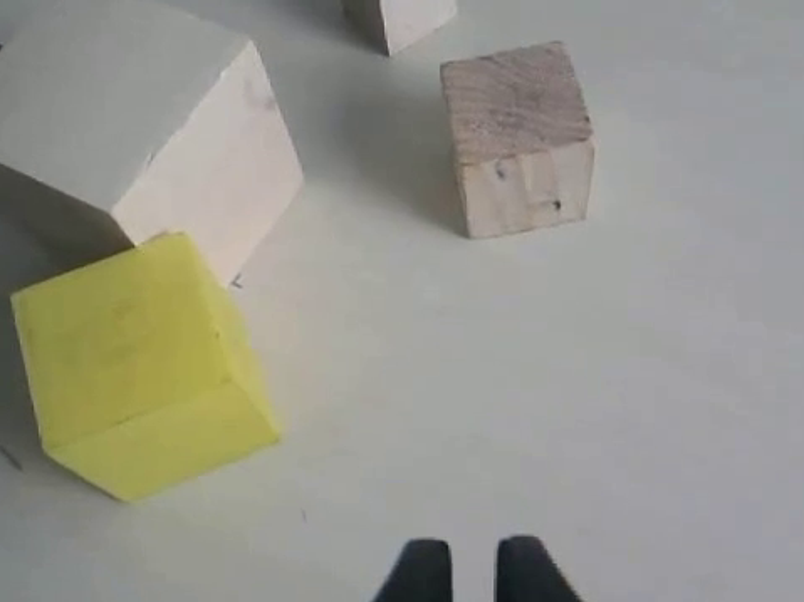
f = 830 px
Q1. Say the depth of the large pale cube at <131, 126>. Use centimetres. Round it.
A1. 27 centimetres

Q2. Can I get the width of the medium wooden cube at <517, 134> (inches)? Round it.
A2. 2 inches

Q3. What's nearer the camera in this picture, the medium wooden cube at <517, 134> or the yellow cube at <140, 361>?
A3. the yellow cube

